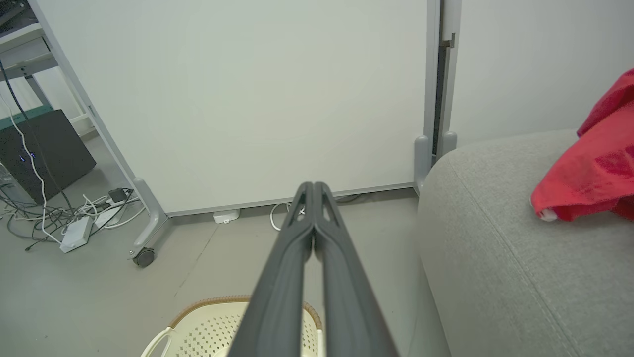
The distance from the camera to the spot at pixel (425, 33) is 22.5 in.
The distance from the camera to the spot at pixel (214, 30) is 23.2 in.
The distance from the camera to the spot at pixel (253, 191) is 33.4 in.
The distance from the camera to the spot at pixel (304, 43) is 23.5 in.
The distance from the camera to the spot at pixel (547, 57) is 22.6 in.
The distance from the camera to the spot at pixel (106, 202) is 47.6 in.
